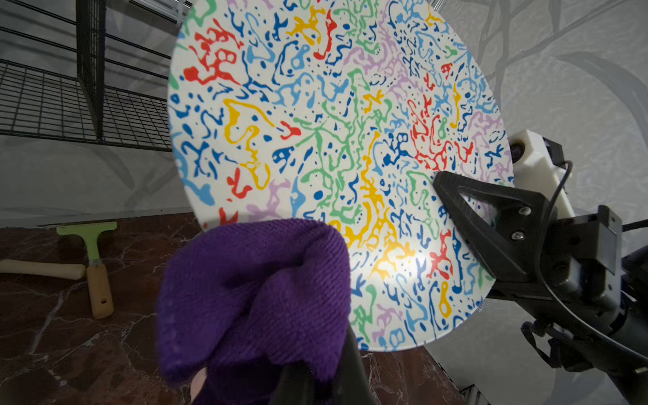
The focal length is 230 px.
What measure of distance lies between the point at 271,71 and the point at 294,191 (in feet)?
0.219

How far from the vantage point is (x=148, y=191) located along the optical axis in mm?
508

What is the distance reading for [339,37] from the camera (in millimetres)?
156

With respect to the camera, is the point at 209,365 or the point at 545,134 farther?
the point at 545,134

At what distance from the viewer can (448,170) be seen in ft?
0.576

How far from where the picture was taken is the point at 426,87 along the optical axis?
0.603 feet

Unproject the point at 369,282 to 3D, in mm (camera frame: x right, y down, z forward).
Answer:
(26, 43, 129)

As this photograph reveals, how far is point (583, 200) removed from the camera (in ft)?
1.572

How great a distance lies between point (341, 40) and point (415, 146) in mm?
87

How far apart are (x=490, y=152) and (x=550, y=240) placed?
7.7cm

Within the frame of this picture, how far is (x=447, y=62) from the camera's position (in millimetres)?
198

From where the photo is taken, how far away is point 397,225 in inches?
5.73

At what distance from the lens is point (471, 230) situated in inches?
6.19

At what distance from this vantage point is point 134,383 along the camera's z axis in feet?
1.029

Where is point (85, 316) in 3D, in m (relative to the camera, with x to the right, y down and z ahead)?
(-0.352, 0.160, 0.336)

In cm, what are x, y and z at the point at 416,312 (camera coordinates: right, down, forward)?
(5.6, 6.2, 13.5)

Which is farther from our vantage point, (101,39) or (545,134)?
(545,134)

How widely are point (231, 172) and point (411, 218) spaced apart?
11.4 centimetres

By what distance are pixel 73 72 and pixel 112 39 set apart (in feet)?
0.210

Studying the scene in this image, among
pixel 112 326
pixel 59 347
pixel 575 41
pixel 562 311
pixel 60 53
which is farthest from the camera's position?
pixel 575 41

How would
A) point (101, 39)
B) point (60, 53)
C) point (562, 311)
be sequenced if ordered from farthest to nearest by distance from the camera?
point (60, 53)
point (101, 39)
point (562, 311)

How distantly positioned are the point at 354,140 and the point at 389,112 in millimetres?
41
